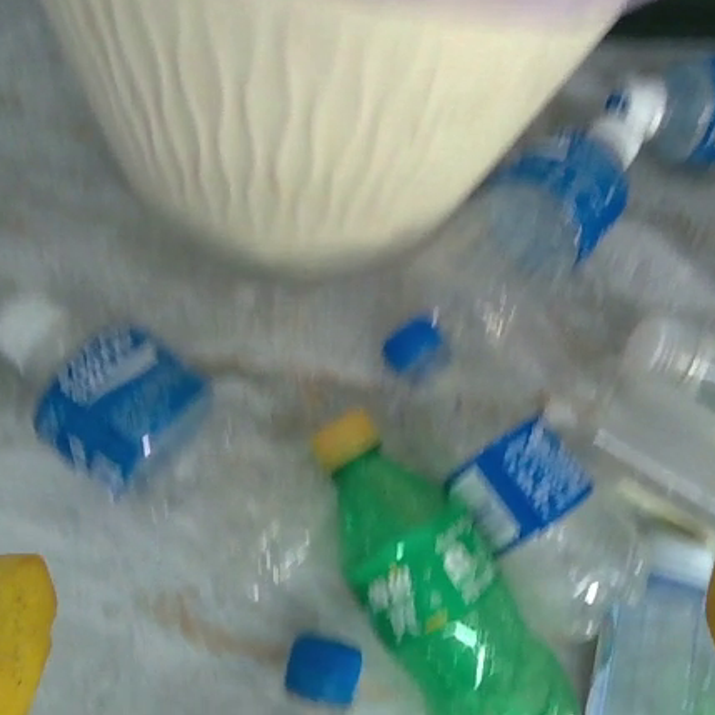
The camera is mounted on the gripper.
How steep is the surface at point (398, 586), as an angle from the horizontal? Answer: Around 32 deg
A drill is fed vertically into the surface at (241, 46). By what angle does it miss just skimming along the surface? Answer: Around 2 deg
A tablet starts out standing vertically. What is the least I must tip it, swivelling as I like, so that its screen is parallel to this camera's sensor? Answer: Around 72 deg
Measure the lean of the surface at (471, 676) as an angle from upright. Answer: Around 66 deg
